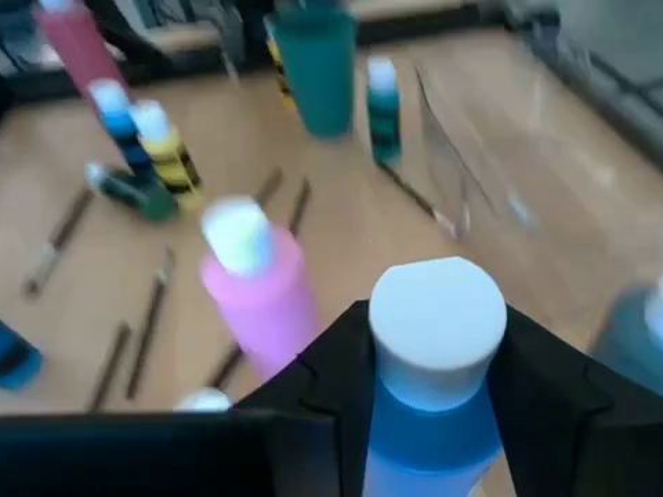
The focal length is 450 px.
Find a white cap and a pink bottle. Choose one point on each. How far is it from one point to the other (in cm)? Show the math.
White cap: pixel (438, 308), depth ≈ 8.9 cm
Pink bottle: pixel (253, 275), depth ≈ 20.7 cm
Gap in the image plane ≈ 7.3 cm
Depth gap = 20.7 - 8.9 = 11.8 cm
Straight-line distance = √(gap in the image plane² + depth gap²) = √(7.3² + 11.8²) = 13.9 cm
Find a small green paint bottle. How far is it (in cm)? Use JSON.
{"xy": [137, 192], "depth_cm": 42.2}
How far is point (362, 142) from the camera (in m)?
0.51
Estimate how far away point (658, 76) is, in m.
2.21
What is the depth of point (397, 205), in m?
0.44
